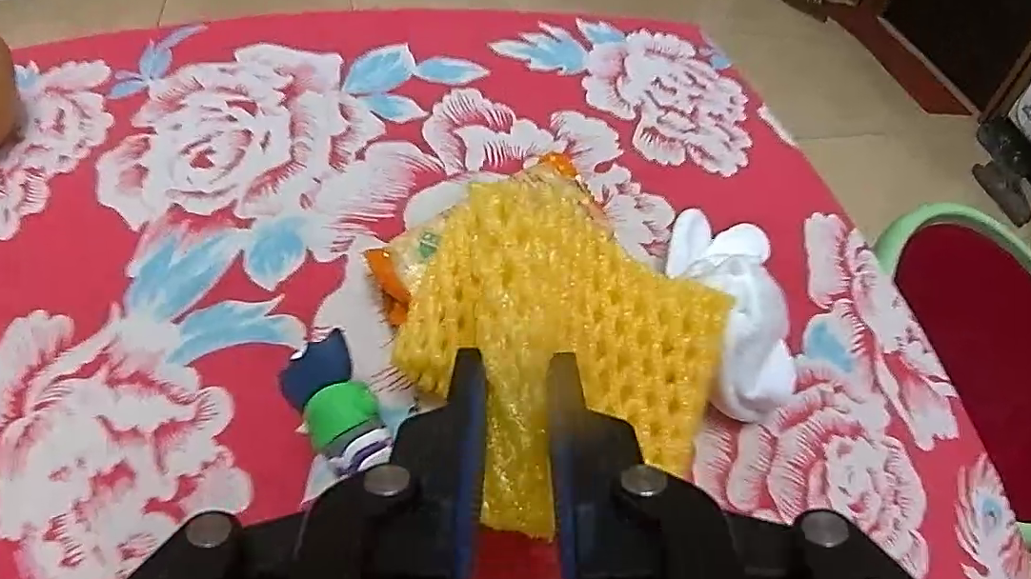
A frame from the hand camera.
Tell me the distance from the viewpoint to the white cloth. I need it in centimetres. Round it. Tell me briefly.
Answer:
Close to 17 centimetres.
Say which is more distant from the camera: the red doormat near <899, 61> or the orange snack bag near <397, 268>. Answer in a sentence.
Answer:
I think the red doormat.
